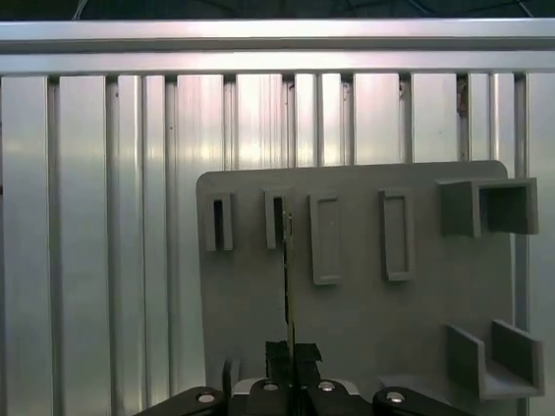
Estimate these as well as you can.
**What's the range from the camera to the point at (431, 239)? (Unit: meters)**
0.260 meters from the camera.

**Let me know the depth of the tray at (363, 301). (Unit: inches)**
I'd estimate 10.2 inches.

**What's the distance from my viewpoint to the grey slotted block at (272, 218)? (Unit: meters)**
Depth: 0.235 meters.

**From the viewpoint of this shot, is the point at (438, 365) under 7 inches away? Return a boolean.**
False

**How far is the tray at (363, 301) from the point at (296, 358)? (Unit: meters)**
That's roughly 0.126 meters.

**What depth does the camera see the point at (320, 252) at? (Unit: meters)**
About 0.247 meters.

